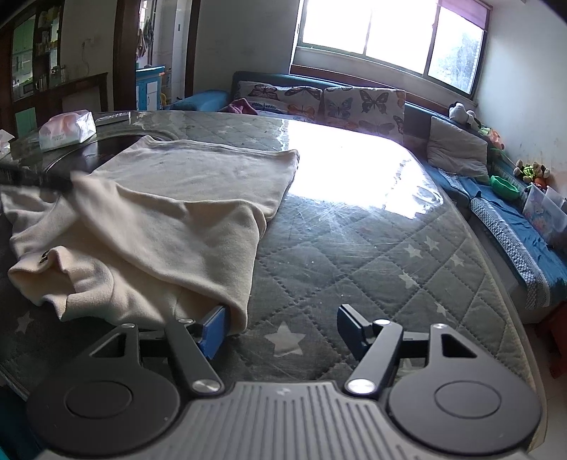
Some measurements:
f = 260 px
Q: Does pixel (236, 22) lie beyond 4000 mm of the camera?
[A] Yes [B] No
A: B
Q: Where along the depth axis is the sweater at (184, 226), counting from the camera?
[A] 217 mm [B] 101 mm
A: A
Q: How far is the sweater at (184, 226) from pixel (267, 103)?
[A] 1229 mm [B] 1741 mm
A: B
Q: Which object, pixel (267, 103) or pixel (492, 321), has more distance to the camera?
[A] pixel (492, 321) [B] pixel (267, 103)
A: B
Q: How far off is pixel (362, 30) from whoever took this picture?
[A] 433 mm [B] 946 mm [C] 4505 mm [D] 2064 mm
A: D
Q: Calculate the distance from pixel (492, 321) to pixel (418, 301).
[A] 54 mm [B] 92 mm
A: B
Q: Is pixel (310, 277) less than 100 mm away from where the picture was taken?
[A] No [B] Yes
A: A
